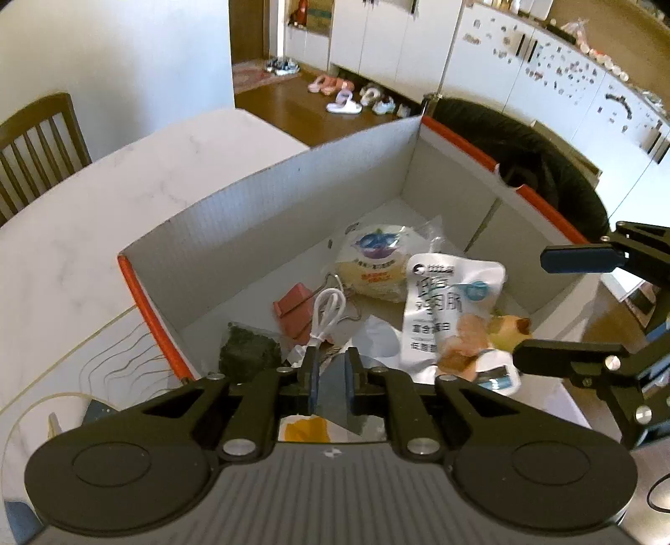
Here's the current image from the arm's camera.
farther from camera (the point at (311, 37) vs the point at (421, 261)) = The point at (311, 37)
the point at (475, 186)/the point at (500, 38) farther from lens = The point at (500, 38)
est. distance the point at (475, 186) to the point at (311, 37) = 261.2 centimeters
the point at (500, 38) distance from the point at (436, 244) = 167.8 centimeters
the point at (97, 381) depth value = 20.0 centimeters
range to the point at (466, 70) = 136.6 centimeters
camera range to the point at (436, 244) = 24.4 centimeters
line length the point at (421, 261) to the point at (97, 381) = 28.5 centimeters
